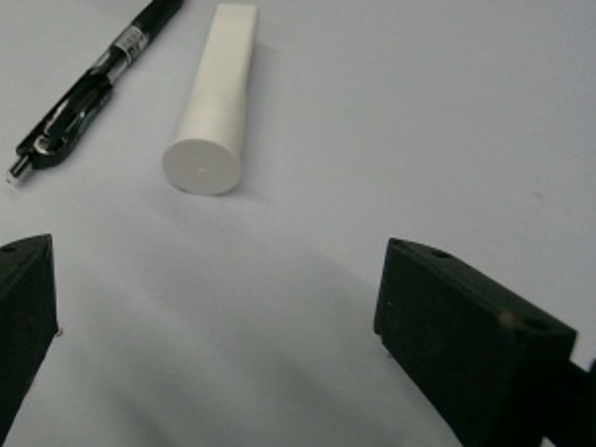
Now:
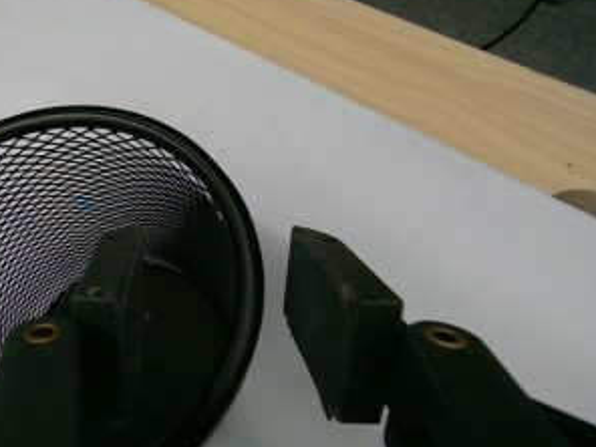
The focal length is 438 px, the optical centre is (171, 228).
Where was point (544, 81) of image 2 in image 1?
out of view
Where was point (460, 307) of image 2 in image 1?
out of view
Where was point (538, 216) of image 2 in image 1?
out of view
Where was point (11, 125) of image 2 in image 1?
out of view
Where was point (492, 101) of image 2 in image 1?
out of view
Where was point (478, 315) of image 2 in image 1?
out of view
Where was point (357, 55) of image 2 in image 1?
out of view
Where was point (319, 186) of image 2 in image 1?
out of view
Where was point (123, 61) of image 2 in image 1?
out of view
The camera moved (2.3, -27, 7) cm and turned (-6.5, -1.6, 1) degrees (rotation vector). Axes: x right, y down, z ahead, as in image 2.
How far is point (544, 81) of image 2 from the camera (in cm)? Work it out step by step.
Same point in image 1: out of view, so can't triangulate
Estimated depth ≈ 24.6 cm
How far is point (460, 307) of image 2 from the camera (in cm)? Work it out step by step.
Same point in image 1: out of view, so can't triangulate
Estimated depth ≈ 17.4 cm
